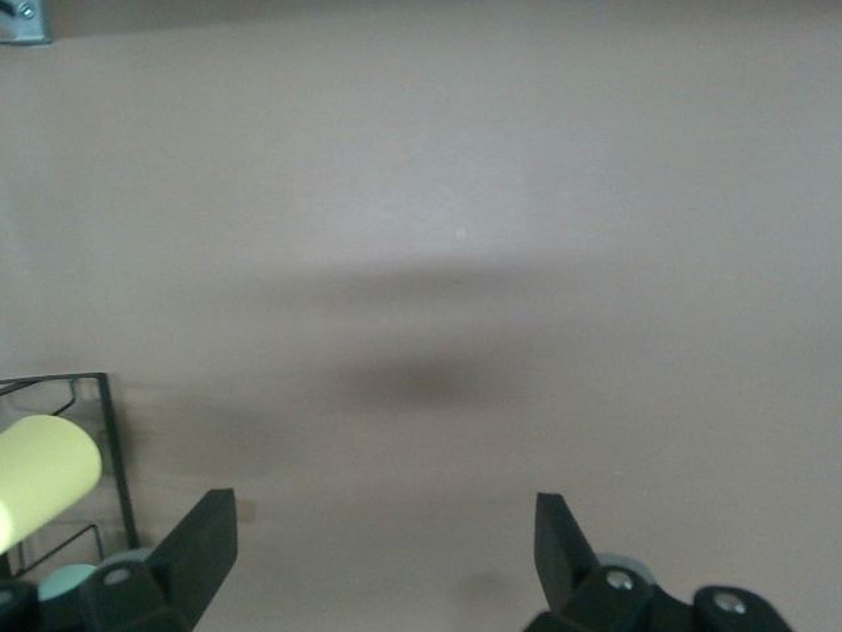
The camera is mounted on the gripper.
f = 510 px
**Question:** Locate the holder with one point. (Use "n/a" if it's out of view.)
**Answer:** [112, 448]

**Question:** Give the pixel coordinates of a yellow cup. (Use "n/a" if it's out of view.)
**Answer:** [46, 474]

